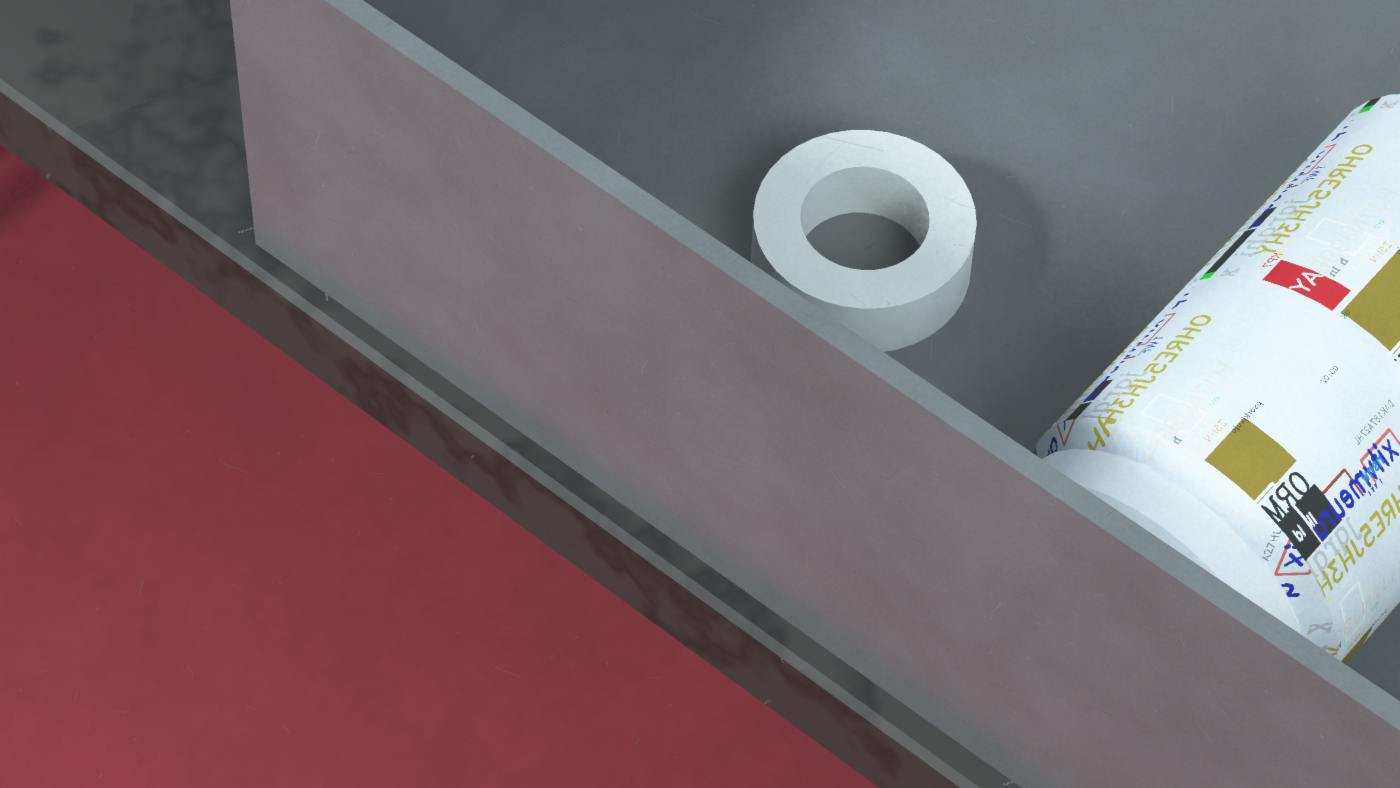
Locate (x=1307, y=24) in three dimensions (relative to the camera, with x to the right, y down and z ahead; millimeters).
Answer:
(159, -97, 1137)

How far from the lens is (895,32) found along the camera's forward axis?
113.3 cm

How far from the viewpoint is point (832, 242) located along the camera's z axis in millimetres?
1094

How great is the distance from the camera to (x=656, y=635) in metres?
2.01

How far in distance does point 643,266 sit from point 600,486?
0.10m

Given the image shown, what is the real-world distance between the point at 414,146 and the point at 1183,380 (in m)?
0.18

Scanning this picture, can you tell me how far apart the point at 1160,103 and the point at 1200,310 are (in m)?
0.14

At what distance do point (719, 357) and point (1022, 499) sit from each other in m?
0.09

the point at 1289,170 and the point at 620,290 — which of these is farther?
the point at 1289,170

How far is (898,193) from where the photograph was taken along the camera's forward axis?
1.09 m

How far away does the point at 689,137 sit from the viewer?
1112mm

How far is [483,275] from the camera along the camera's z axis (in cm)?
102.1

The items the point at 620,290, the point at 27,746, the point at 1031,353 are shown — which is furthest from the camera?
the point at 27,746

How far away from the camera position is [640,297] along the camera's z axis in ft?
3.20

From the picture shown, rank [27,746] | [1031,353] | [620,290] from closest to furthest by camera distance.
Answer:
1. [620,290]
2. [1031,353]
3. [27,746]

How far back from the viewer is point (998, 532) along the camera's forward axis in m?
0.94

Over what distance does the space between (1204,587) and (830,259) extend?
0.22 meters

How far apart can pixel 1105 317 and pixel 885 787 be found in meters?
0.13

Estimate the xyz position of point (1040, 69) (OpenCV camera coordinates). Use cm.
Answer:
(8.8, -8.4, 112.7)

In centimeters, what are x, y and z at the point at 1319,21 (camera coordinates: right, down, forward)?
(16.2, -9.8, 113.8)

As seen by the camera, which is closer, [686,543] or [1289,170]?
[686,543]

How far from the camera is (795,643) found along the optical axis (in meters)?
1.03
